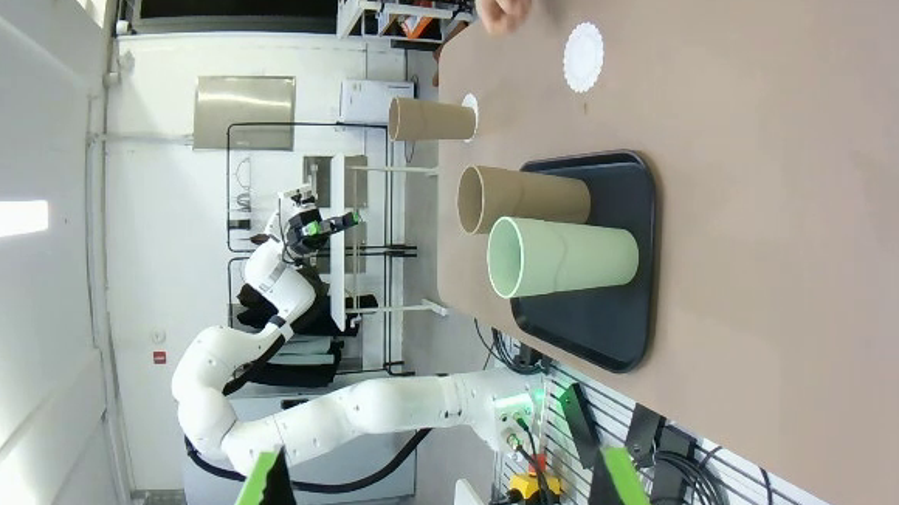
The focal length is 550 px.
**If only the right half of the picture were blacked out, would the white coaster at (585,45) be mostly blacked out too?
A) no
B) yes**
B

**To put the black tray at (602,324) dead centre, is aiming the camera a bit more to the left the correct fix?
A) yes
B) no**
B

